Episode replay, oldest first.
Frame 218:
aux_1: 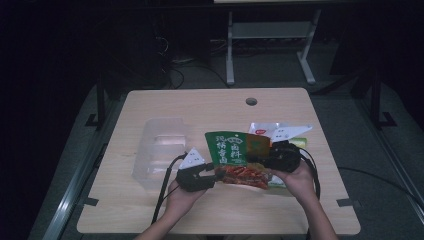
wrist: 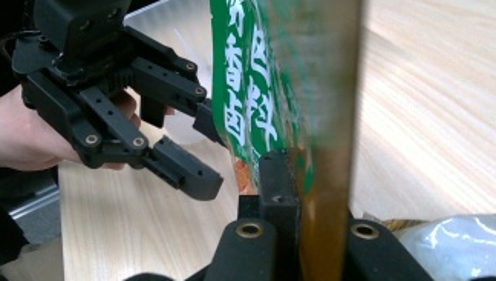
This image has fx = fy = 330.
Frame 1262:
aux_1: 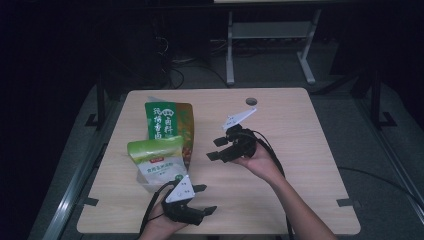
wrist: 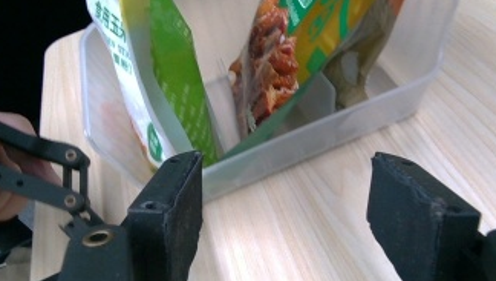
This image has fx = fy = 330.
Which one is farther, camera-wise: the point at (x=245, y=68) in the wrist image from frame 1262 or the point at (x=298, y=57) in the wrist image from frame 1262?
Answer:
the point at (x=245, y=68) in the wrist image from frame 1262
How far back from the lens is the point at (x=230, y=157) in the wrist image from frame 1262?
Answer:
21.1 centimetres
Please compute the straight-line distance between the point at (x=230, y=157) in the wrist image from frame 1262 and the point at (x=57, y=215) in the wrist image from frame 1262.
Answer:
17.1 centimetres
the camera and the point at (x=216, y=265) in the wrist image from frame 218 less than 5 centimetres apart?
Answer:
no
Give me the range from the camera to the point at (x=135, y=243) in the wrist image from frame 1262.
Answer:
7.0 centimetres
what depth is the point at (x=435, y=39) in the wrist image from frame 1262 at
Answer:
23.3 centimetres
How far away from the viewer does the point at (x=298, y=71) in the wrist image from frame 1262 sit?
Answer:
18.7 centimetres
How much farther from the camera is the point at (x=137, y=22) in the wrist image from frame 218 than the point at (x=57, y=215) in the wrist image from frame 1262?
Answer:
9.0 centimetres
